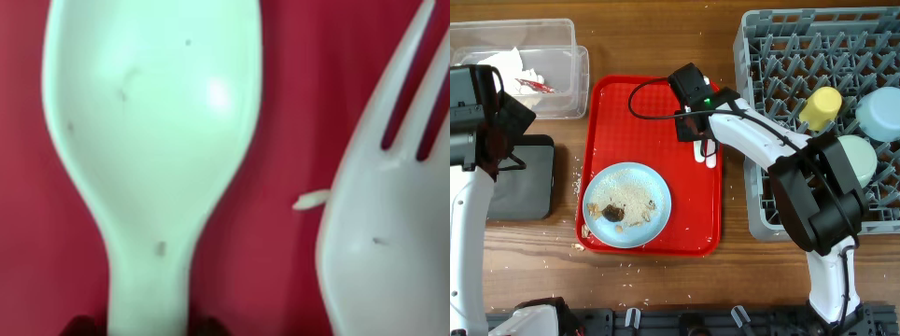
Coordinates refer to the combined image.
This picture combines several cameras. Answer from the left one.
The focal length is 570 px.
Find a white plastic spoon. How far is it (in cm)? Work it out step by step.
Pixel: (151, 84)
Opposite edges: (58, 153), (246, 153)
Apparent size = 246 − 58 = 188 px
Physical size ≈ 3.0 cm
Distance = focal length × physical size / apparent size = 570 × 3.0 / 188 = 9.1 cm
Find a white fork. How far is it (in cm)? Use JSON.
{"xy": [414, 207], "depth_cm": 9.2}
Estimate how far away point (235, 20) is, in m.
0.091
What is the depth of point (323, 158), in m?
0.096
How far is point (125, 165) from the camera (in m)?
0.092
